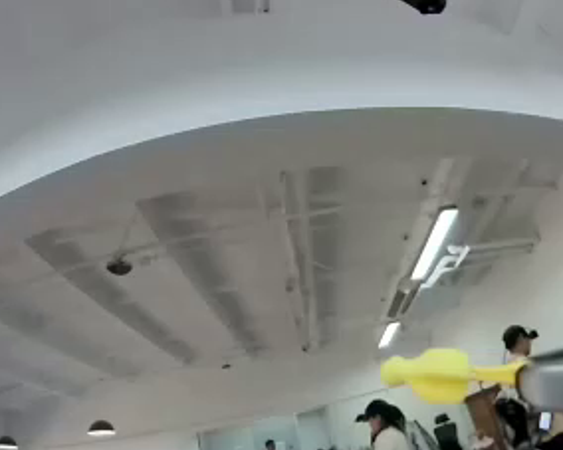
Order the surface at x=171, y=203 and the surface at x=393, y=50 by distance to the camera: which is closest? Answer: surface at x=393, y=50
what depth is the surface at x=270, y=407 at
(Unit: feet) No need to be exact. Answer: 18
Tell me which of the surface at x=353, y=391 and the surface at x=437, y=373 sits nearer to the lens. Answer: surface at x=437, y=373
